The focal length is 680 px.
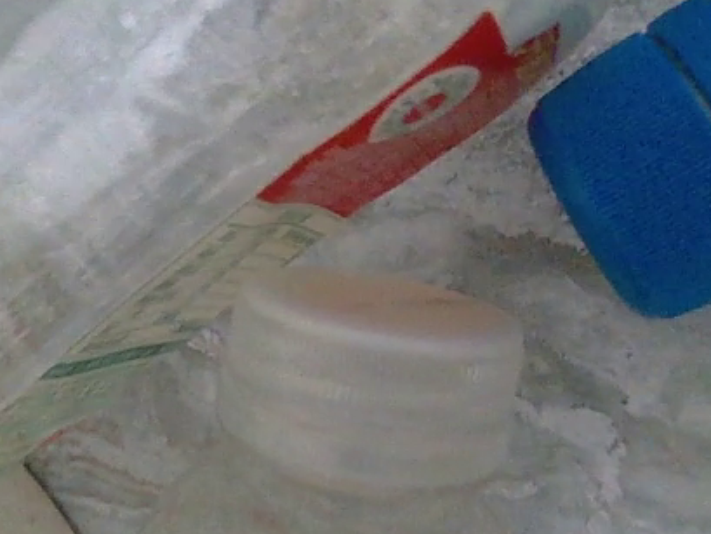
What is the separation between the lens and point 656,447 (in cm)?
11.3

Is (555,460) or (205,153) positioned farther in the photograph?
(555,460)

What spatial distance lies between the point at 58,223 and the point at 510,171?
0.240 ft

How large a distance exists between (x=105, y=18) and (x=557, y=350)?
86mm

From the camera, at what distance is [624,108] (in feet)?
0.23

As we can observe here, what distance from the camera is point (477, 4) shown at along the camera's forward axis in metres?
0.06

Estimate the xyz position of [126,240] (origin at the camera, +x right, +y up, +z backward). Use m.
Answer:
(-0.024, 0.003, -0.070)

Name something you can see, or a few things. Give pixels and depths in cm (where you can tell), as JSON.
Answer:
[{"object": "white-capped bottle", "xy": [369, 373]}, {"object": "blue-capped bottle", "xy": [682, 171], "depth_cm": 6.7}]

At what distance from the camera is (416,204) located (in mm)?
121

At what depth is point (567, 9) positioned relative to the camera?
0.07m

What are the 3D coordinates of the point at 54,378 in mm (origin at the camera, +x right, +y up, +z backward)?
(-38, -14, -82)

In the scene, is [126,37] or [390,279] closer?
[126,37]

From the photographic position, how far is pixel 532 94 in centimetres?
11.1

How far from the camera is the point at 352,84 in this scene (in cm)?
6.5

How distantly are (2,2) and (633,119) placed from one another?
6.2 cm

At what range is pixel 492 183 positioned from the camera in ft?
0.38

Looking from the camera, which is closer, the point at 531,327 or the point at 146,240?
the point at 146,240

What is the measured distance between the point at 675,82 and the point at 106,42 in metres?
0.05
